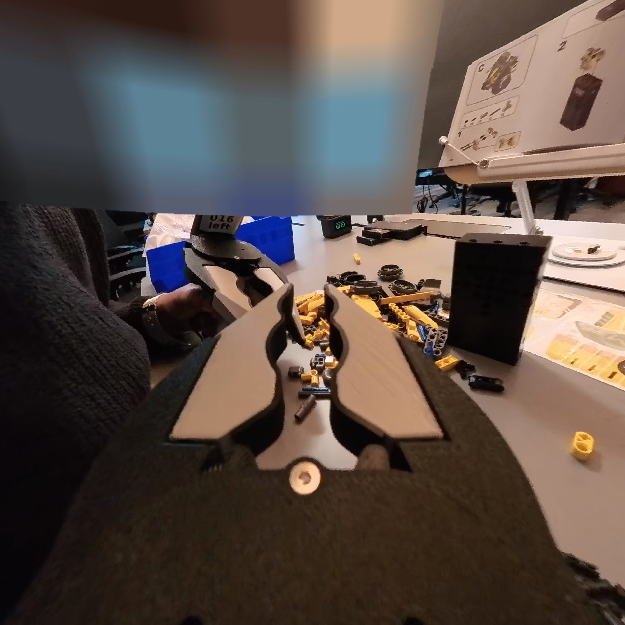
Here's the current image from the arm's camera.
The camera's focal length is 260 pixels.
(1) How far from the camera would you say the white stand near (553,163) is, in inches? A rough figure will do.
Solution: That's 11 inches.
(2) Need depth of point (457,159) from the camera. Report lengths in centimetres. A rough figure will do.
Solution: About 37 centimetres from the camera.
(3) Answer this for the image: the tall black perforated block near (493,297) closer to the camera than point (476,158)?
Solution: yes
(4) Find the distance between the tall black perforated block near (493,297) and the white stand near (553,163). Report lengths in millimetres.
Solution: My estimate is 192 millimetres.
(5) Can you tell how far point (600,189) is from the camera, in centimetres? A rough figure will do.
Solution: Estimated at 287 centimetres.
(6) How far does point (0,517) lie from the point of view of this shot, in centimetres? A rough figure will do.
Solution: Point (0,517) sits about 9 centimetres away.
